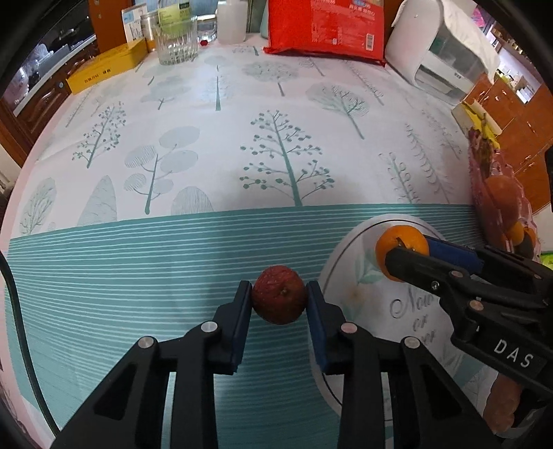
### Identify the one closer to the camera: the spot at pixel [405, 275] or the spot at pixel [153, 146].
spot at pixel [405, 275]

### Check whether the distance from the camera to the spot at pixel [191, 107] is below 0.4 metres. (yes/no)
yes

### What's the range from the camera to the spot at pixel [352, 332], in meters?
0.073

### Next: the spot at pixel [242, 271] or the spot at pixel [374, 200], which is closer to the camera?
spot at pixel [242, 271]

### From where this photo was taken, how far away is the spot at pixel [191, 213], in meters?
0.158

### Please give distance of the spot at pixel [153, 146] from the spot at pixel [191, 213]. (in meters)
0.095

